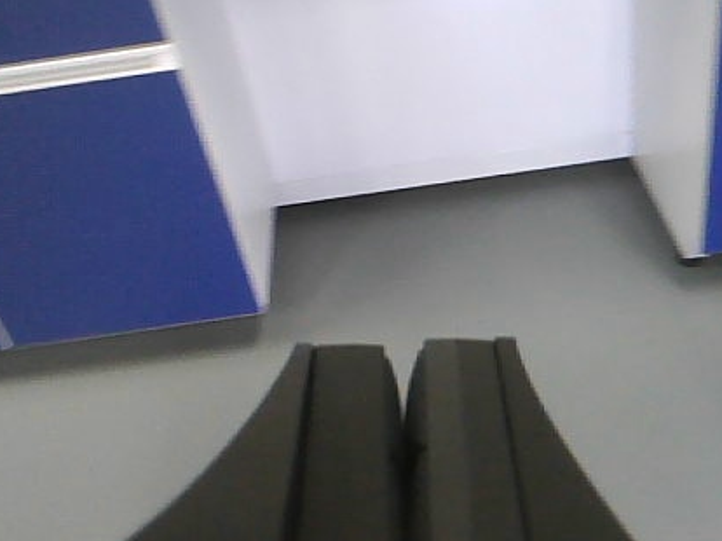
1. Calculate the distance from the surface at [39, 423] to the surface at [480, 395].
1.301 meters
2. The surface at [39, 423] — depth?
1.297 meters
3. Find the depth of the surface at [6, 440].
1.289 meters
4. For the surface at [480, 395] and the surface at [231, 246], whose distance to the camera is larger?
The surface at [231, 246]
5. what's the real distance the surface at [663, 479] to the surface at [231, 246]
0.628 meters
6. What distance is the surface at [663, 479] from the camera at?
1.046 meters
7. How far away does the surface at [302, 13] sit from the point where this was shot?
1.314 meters
